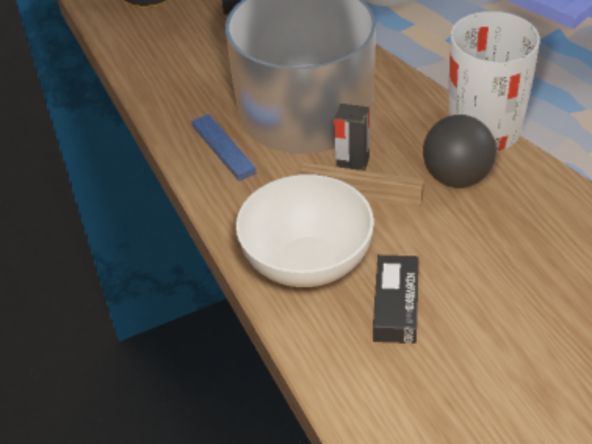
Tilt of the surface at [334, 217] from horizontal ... 46 deg
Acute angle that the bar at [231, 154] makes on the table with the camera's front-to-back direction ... 28 deg
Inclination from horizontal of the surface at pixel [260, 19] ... 89 deg
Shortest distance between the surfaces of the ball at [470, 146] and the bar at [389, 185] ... 0.9 cm
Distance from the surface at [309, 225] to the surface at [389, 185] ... 6.8 cm
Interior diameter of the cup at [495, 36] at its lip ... 6.5 cm
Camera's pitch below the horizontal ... 45 deg
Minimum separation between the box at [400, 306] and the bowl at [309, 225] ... 1.0 cm
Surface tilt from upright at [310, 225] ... 54 deg
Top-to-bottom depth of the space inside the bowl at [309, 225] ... 3.8 cm
